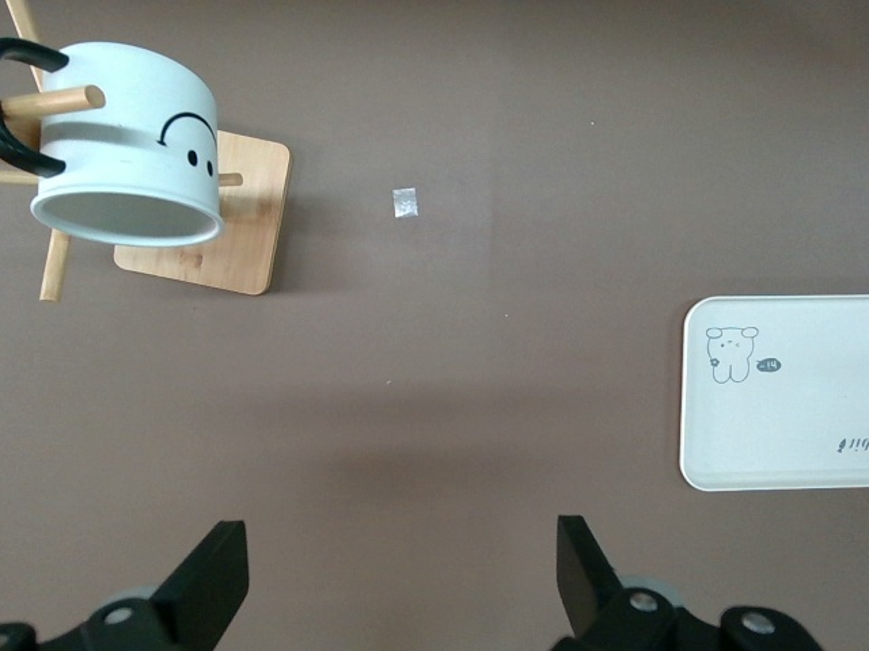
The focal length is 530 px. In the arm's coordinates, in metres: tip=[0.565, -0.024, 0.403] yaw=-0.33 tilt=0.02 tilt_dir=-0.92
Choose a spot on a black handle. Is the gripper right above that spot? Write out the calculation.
Black handle: pixel (22, 50)
Spot straight below the gripper: (422, 350)
Error right in the image ≈ -0.185 m
Error up in the image ≈ 0.191 m
Image right, in the arm's axes = (cos(yaw), sin(yaw)) = (cos(-0.33), sin(-0.33)) = (0.946, -0.324)
Image up, in the arm's axes = (-sin(yaw), cos(yaw)) = (0.324, 0.946)
Move = error right · image right + error up · image up = -0.185 · (0.946, -0.324) + 0.191 · (0.324, 0.946) = (-0.113, 0.241) m
New position = tip + move = (0.565, -0.024) + (-0.113, 0.241) = (0.452, 0.217) m
Length of the move = √((-0.113)² + 0.241²) = 0.266 m
Lined up (within 0.02 m)? 0.266 ≥ 0.02, so no
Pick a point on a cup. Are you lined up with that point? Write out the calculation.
Cup: pixel (128, 168)
Spot straight below the gripper: (422, 350)
Error right in the image ≈ -0.143 m
Error up in the image ≈ 0.137 m
Image right, in the arm's axes = (cos(yaw), sin(yaw)) = (cos(-0.33), sin(-0.33)) = (0.946, -0.324)
Image up, in the arm's axes = (-sin(yaw), cos(yaw)) = (0.324, 0.946)
Move = error right · image right + error up · image up = -0.143 · (0.946, -0.324) + 0.137 · (0.324, 0.946) = (-0.091, 0.176) m
New position = tip + move = (0.565, -0.024) + (-0.091, 0.176) = (0.474, 0.152) m
Length of the move = √((-0.091)² + 0.176²) = 0.198 m
Lined up (within 0.02 m)? 0.198 ≥ 0.02, so no
